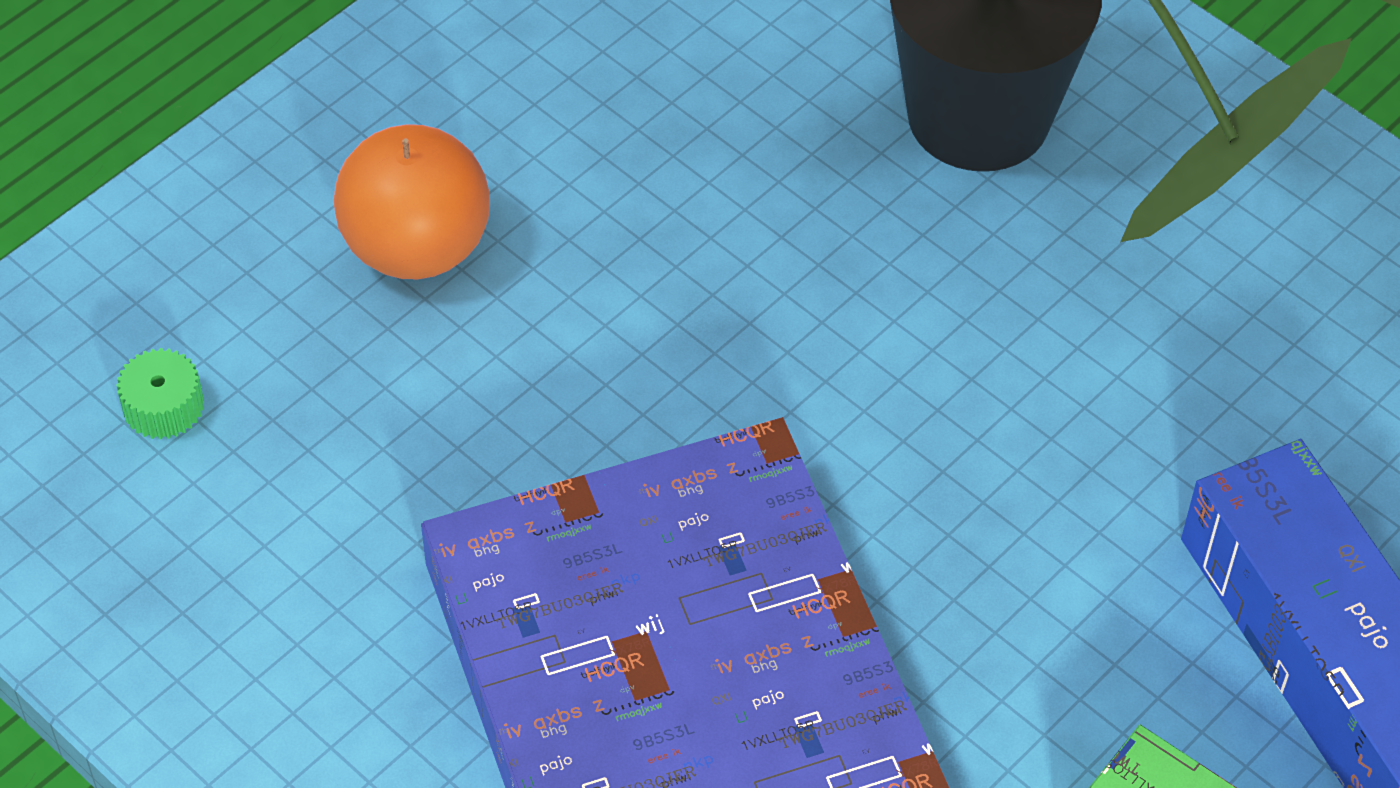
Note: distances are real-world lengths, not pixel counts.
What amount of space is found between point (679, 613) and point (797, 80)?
0.302 m

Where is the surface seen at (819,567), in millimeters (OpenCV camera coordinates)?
(46, 67, 1178)

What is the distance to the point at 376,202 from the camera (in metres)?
1.251

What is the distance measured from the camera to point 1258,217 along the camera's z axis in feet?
4.326

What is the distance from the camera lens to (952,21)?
50.12 inches

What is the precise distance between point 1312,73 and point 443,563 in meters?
0.381

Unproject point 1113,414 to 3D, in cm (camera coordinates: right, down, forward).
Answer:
(17.1, 0.8, 125.9)

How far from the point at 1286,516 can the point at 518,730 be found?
0.308 m

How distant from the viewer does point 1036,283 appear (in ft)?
4.255

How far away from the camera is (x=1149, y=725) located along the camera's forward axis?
117.6 cm

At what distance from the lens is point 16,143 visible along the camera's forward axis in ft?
7.574

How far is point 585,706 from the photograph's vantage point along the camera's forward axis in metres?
1.142

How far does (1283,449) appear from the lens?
1.196 m

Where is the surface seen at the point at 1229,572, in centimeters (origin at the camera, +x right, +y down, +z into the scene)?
(20.7, 7.0, 118.9)

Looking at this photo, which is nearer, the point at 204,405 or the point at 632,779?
the point at 632,779

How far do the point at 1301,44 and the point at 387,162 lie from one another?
4.220ft

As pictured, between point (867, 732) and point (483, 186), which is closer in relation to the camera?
point (867, 732)

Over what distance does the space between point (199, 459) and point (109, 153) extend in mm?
1110

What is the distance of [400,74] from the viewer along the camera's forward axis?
1.360m

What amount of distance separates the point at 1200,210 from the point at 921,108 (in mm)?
130
